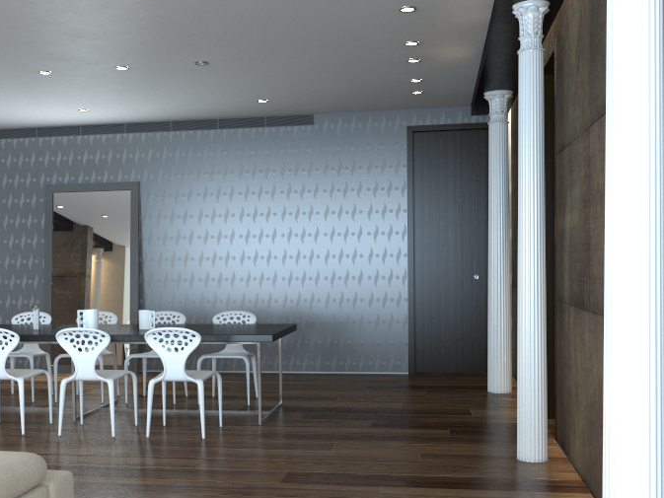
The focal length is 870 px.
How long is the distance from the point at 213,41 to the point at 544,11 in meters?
2.48

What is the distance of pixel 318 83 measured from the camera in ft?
27.8

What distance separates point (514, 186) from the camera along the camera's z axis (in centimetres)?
951

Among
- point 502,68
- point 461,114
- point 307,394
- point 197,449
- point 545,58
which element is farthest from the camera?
point 461,114

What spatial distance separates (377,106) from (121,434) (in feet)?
16.2

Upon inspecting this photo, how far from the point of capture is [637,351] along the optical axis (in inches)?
106

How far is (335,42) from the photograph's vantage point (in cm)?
694

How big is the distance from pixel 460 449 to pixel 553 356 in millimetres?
1524

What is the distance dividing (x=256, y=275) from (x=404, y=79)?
3074 millimetres

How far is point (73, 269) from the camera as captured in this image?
1040cm

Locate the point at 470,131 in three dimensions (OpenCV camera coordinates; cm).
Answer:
(154, -131, 1006)

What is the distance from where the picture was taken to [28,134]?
1075cm

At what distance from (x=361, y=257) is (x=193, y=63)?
11.4ft

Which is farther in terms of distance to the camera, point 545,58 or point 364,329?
point 364,329

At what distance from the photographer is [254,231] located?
10.3 meters

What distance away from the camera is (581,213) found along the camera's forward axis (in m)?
5.17

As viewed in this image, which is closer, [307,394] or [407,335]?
[307,394]

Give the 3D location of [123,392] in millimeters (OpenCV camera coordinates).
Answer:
(-2099, 1452, 8647)

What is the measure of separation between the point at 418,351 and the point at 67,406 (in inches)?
162

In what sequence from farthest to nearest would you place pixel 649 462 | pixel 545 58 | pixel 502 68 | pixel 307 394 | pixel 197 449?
pixel 307 394 → pixel 502 68 → pixel 545 58 → pixel 197 449 → pixel 649 462

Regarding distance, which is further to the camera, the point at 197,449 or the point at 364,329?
the point at 364,329

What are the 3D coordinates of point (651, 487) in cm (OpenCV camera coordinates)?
(96, 72, 269)

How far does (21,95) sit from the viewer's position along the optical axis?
8585 millimetres
